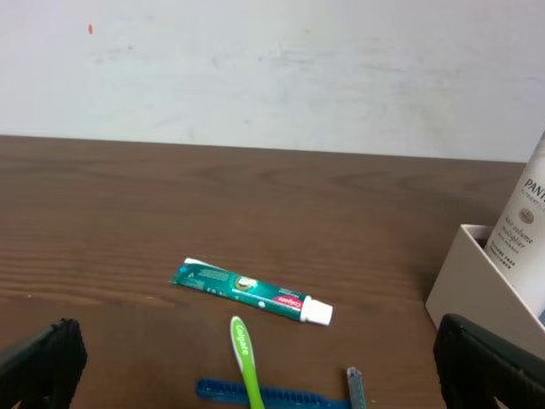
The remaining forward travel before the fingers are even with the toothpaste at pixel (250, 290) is 18.2 cm.
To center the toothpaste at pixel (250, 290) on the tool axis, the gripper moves 0.1 cm to the right and 13.4 cm down.
